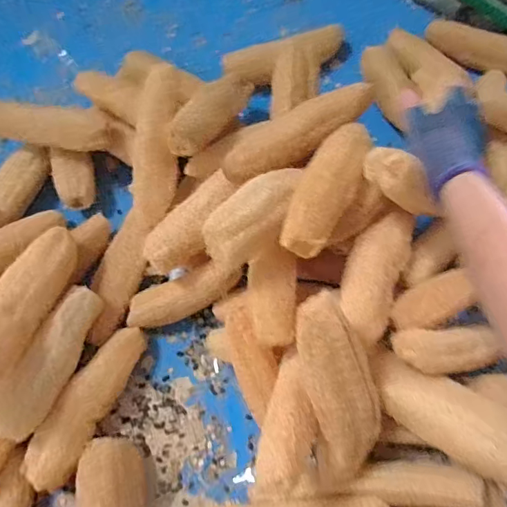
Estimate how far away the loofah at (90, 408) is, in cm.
61.7
